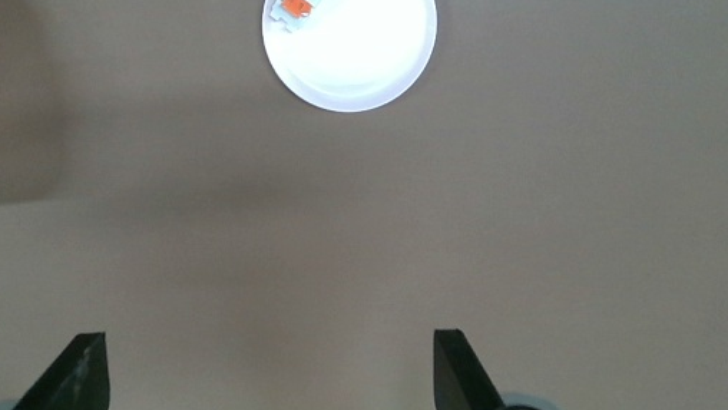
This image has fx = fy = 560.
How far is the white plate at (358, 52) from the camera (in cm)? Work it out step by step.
Physical span ~ 18.5 cm
Opposite edges: (262, 23), (436, 23)
Span in pixels = 436 - 262 = 174 px
Distance from the camera = focal length * physical span / span in pixels = 560 * 18.5 / 174 = 59.5 cm
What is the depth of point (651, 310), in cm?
66.0
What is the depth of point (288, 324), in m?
0.687
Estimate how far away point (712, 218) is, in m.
0.631
